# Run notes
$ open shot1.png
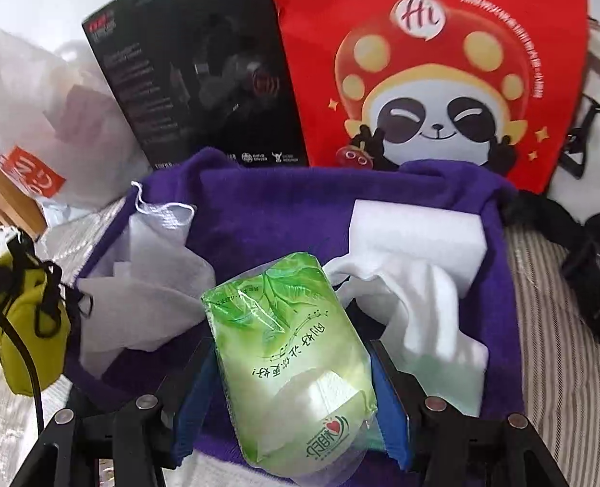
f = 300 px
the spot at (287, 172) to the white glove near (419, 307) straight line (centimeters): 15.7
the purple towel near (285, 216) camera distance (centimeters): 24.5
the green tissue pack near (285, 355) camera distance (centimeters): 10.0
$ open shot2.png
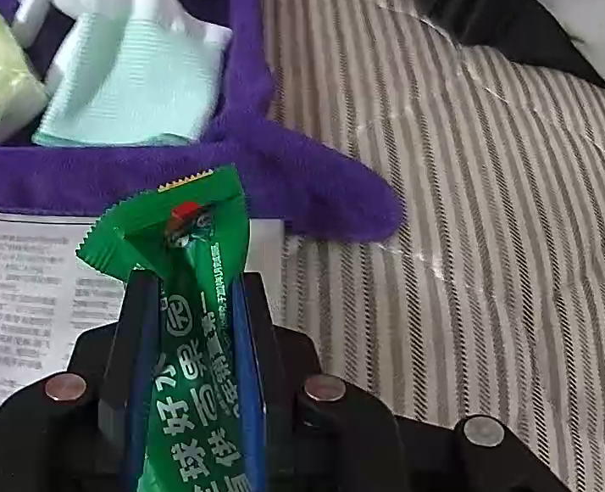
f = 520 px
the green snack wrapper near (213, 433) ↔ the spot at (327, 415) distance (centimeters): 4.3
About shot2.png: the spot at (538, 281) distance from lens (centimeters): 19.3
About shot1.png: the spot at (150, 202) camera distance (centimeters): 26.7
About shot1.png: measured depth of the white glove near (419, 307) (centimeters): 12.2
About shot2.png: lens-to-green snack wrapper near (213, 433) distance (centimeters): 11.2
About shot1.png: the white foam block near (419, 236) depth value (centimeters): 15.3
